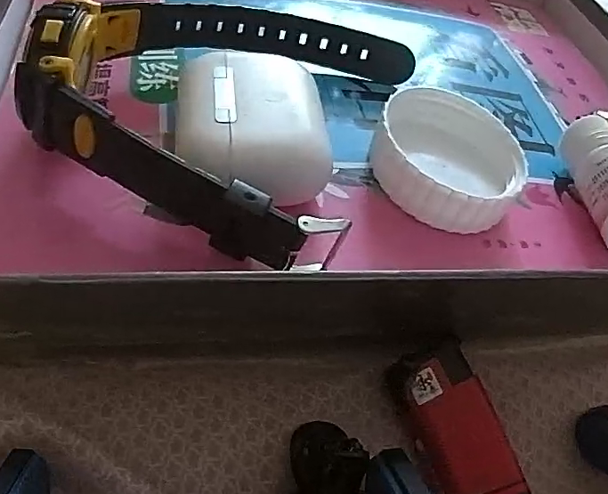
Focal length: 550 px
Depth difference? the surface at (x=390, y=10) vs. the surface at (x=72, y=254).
11.3cm

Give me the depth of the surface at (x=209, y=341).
12.3cm

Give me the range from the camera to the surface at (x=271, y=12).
18.5cm

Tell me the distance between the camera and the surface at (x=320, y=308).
11.7cm

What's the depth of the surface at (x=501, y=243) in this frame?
16.7cm

